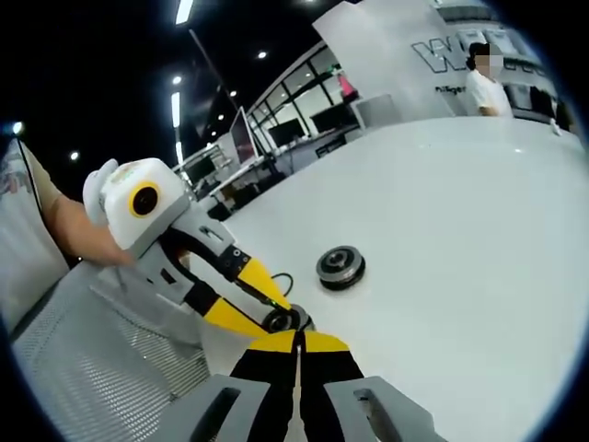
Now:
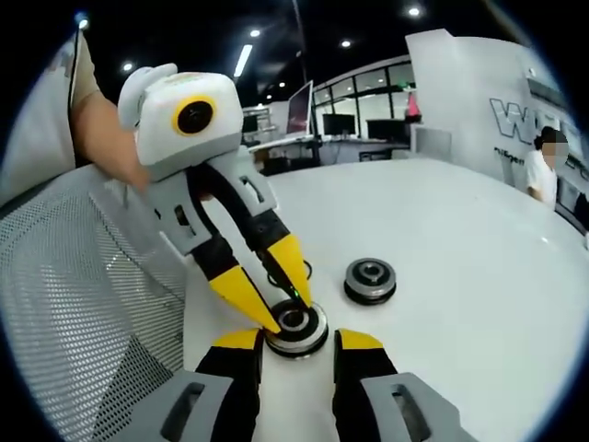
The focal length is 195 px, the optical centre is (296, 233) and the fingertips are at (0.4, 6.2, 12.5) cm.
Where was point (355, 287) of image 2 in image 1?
[327, 278]
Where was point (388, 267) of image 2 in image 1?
[351, 249]
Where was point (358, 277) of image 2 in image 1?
[327, 269]
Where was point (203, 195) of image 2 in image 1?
[181, 253]
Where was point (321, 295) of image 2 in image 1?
[301, 294]
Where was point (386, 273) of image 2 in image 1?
[349, 255]
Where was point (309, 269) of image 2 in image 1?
[289, 278]
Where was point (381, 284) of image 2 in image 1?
[349, 266]
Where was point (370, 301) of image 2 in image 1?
[345, 284]
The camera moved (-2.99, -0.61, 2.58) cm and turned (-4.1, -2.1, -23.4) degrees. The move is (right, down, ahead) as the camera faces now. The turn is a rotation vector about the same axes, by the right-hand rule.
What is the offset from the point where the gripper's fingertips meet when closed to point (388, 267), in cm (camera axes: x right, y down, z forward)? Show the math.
In image 1: (351, 249)
Lens distortion: too large to triangulate
Depth by eye ≈ 14.8 cm
Right of the camera ≈ 7.7 cm
Down from the camera ≈ 2.8 cm
Offset = (right, down, depth) - fingertips = (7.7, 2.8, 14.8) - (0.4, 6.2, 12.5) = (7.3, -3.4, 2.3) cm
Is that point where the fingertips would close? no
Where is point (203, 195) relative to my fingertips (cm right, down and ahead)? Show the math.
In image 1: (181, 253)
Lens distortion: too large to triangulate
Depth by eye ≈ 13.2 cm
Right of the camera ≈ -7.0 cm
Down from the camera ≈ -2.8 cm
Offset = (right, down, depth) - fingertips = (-7.0, -2.8, 13.2) - (0.4, 6.2, 12.5) = (-7.4, -9.0, 0.7) cm
Is that point where the fingertips would close? no
